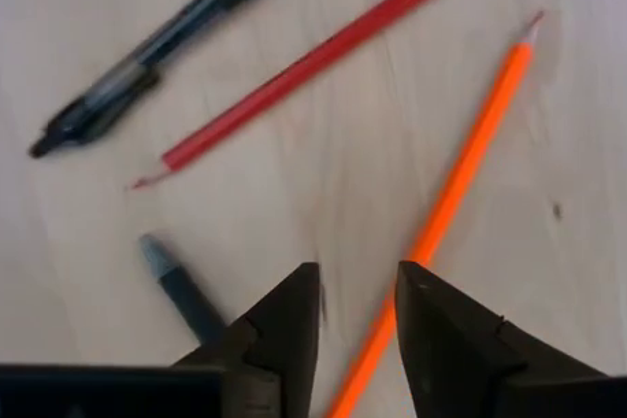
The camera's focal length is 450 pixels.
(1) For alignment with the orange pencil at [455, 195], how much vertical motion in the tool frame does the gripper need?
Solution: 6 millimetres up.
(2) Relative to the gripper, how far over to the left or right is the orange pencil at [455, 195]?
Solution: 39 millimetres right.
(3) Give the along-axis distance from the fingertip plane to the orange pencil at [455, 195].
Solution: 51 millimetres.
